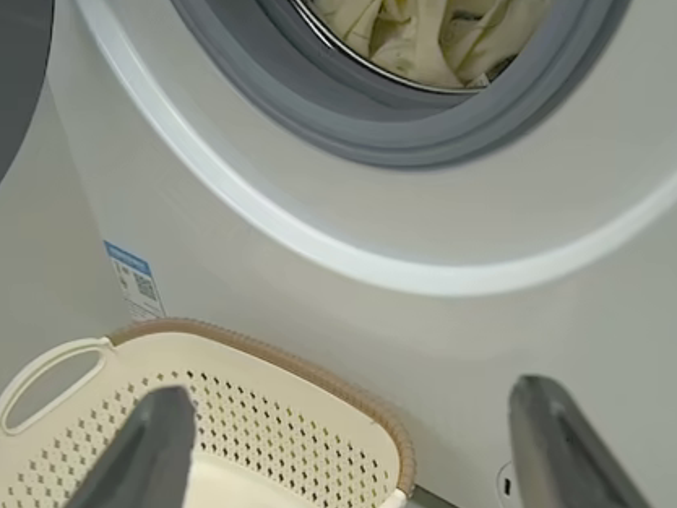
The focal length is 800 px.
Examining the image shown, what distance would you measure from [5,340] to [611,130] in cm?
69.0

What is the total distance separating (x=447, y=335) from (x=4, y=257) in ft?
2.21

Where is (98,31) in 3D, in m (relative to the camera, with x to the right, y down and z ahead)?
(-0.165, -0.153, 0.564)

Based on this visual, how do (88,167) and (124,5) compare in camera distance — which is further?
(88,167)

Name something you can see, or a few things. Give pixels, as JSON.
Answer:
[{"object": "empty basket", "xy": [54, 367]}]

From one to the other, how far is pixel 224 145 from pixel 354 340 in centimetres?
16.5

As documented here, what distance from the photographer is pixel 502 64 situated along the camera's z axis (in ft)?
1.90

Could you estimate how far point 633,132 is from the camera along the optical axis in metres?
0.36

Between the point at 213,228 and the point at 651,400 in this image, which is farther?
the point at 213,228

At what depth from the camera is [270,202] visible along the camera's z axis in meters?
0.57

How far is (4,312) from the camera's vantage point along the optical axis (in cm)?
88.7

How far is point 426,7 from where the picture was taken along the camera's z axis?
550 millimetres

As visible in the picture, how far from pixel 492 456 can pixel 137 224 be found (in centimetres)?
34.8

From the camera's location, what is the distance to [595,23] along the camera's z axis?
0.35 meters

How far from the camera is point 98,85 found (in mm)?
596

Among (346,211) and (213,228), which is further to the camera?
(213,228)

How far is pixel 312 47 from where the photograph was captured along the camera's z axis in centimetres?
54.7

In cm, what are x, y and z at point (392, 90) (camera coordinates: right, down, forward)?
(3.3, -10.2, 50.6)
